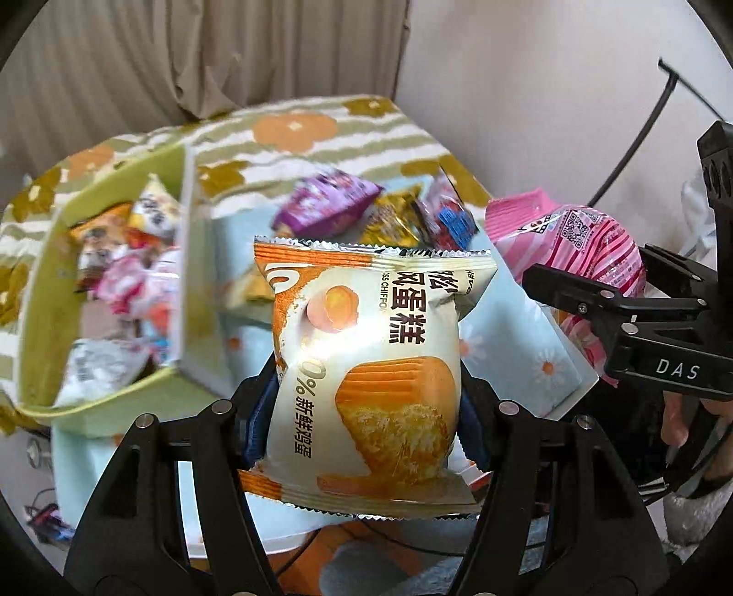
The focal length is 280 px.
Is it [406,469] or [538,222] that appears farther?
[538,222]

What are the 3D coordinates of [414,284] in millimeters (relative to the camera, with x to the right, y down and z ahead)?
(15, 0, 88)

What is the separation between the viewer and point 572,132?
0.538 m

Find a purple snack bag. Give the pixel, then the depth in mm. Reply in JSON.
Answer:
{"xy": [325, 206], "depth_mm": 307}

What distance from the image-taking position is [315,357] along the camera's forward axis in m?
0.078

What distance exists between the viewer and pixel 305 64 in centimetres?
104.0

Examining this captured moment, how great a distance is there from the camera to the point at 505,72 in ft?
2.126

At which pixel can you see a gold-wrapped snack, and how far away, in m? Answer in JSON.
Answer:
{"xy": [389, 220], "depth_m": 0.331}

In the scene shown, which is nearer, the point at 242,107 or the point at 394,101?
the point at 242,107

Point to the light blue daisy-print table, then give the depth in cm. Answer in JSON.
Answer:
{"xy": [544, 362], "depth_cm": 29.8}

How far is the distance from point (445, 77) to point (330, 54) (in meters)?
0.582

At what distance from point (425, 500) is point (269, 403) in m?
0.058

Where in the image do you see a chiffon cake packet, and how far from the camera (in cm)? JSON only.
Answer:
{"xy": [367, 366], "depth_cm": 7.6}

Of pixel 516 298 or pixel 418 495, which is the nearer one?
pixel 418 495

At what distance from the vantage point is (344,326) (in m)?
0.081

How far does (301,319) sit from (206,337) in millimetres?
176

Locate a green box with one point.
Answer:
(51, 293)

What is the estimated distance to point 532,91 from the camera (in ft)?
1.953

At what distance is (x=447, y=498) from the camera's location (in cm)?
6.6

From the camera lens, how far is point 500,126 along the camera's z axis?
77.1cm

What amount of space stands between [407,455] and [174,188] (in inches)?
16.10

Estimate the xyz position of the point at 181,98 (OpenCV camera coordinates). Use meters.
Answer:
(-0.760, -0.761, 0.786)
